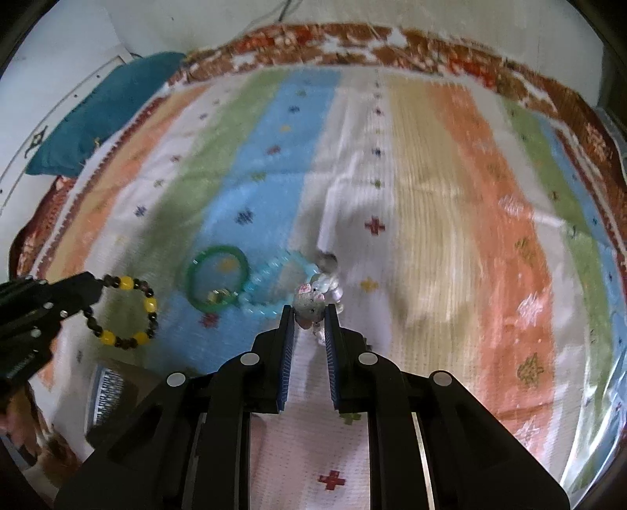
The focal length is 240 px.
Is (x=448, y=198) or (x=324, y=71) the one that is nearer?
(x=448, y=198)

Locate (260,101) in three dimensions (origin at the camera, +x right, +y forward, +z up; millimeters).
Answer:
(-102, 388, 299)

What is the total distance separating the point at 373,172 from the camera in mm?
266

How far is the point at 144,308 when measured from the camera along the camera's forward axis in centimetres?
21.7

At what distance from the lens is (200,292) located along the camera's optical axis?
0.23 meters

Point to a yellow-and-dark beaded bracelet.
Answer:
(127, 312)

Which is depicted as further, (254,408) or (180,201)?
(180,201)

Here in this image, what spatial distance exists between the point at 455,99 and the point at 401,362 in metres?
0.51

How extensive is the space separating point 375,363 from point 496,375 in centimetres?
18.0

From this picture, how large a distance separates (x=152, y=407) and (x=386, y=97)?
0.49 meters

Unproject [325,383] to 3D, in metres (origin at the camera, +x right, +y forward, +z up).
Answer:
(0.010, 0.173, -0.100)

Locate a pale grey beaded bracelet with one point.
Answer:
[319,294]

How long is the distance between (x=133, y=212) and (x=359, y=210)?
0.33 metres

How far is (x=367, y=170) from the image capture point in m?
0.27

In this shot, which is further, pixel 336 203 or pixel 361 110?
pixel 361 110

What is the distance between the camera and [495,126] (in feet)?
1.04

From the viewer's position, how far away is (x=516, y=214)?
22.4cm

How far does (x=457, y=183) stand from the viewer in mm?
249

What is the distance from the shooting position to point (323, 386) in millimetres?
172
